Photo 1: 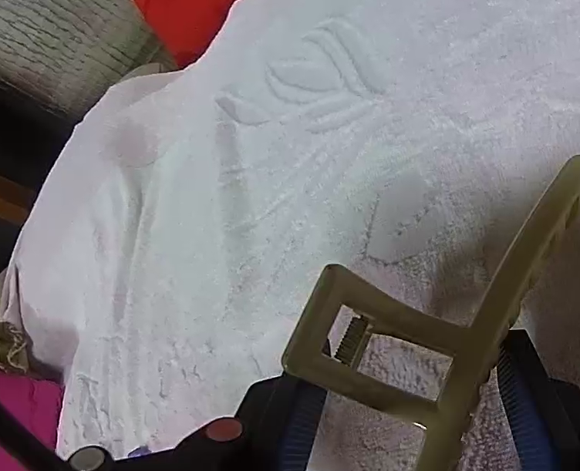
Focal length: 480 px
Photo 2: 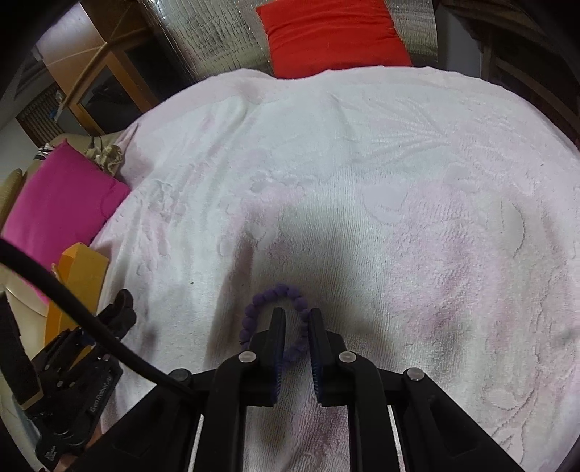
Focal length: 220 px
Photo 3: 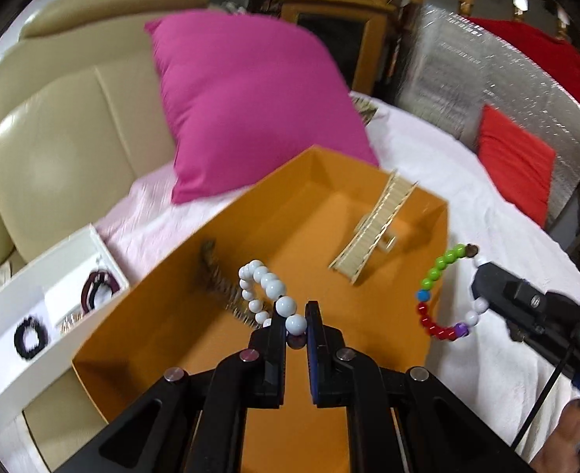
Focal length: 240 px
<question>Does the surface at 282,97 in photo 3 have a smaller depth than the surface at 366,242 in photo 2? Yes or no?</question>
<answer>No</answer>
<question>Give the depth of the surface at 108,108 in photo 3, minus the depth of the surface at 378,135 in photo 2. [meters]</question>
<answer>0.037 m</answer>
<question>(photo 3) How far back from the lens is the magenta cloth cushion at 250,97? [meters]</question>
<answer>About 0.268 m</answer>
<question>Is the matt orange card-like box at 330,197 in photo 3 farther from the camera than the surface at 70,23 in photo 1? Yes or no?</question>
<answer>No</answer>
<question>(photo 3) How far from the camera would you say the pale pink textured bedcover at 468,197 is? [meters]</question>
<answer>About 0.435 m</answer>
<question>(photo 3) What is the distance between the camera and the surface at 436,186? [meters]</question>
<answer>About 0.455 m</answer>
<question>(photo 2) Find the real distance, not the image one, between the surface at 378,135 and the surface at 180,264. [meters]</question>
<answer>About 0.251 m</answer>
